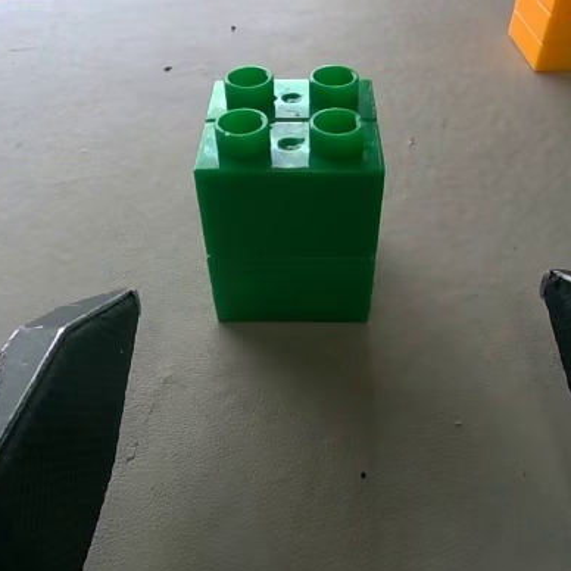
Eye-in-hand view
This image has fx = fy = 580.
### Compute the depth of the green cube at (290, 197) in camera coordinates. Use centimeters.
10.2 centimeters

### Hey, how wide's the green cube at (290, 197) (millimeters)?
33 millimeters

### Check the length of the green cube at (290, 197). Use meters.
0.050 meters

